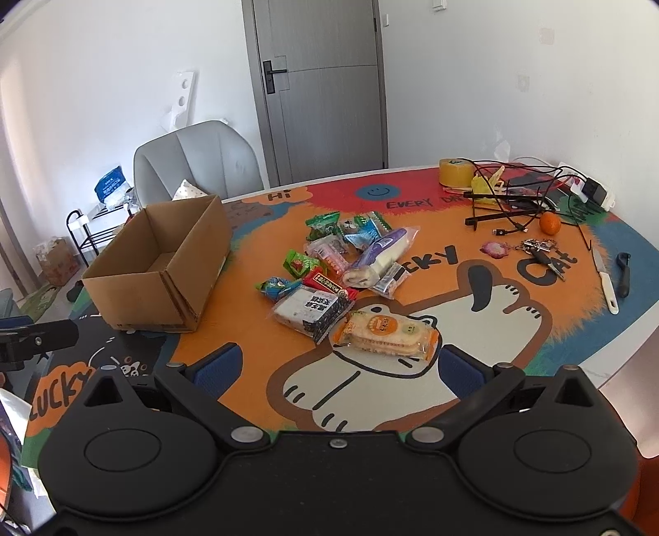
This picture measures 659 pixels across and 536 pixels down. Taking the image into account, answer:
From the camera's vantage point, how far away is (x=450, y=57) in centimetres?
102.1

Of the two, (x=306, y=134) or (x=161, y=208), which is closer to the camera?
(x=161, y=208)

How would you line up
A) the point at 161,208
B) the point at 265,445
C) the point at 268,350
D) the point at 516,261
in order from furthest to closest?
1. the point at 161,208
2. the point at 516,261
3. the point at 268,350
4. the point at 265,445

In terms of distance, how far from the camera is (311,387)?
283 millimetres

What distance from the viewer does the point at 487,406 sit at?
0.07 meters

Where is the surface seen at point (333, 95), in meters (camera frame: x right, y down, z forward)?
(-0.036, -1.170, 1.815)

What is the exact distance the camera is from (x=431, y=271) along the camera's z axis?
409 millimetres

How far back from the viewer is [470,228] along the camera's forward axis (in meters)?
0.49

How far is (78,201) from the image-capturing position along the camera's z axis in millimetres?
1721

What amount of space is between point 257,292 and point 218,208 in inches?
5.78

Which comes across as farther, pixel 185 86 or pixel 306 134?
pixel 306 134

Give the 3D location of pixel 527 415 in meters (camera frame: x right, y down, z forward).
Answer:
(0.044, 0.034, 0.056)

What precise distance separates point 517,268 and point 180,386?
44.3cm

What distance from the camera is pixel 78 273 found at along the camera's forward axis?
6.079ft

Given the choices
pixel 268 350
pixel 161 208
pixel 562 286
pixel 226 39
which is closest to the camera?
pixel 268 350

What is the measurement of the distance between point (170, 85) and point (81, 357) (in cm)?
191.5

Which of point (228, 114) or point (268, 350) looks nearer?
point (268, 350)

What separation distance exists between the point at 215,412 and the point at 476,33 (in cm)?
129.1

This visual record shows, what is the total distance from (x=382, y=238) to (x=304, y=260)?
11.0 centimetres

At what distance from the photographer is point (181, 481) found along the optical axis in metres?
0.04

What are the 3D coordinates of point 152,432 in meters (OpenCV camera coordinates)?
(-0.039, 0.034, 0.050)

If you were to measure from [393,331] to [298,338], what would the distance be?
106 mm

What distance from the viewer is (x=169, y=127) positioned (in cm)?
157.5
